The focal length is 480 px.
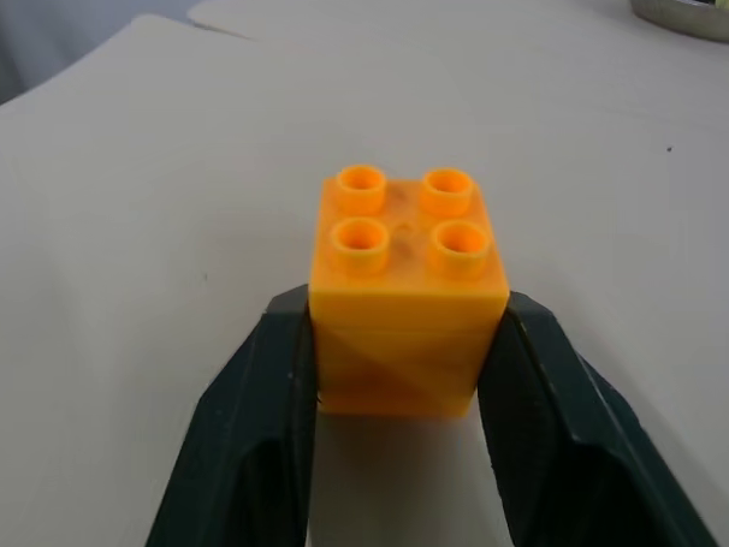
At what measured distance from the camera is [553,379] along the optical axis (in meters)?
0.06

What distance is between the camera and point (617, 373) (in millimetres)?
115

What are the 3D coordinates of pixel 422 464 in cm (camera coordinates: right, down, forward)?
(1.1, 3.5, 8.7)

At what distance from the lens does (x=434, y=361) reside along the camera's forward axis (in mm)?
85

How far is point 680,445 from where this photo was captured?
102mm

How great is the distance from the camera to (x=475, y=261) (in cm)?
7.5

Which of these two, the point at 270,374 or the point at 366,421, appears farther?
the point at 366,421

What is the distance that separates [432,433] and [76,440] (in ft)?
0.25

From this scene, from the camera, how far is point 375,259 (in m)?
0.07

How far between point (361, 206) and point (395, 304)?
0.88 inches

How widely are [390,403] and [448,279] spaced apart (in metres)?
0.03

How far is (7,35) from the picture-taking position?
0.88 m

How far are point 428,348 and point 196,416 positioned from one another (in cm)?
3.9

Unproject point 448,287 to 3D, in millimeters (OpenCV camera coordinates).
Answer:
(13, 2, 75)

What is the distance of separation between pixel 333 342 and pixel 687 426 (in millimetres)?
85

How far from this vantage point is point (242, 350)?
2.83 inches

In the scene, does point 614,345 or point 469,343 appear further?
point 614,345

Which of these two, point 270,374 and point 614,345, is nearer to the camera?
point 270,374

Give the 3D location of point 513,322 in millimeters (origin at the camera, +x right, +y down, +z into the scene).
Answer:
(24, 8, 76)

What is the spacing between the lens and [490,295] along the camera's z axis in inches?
2.94
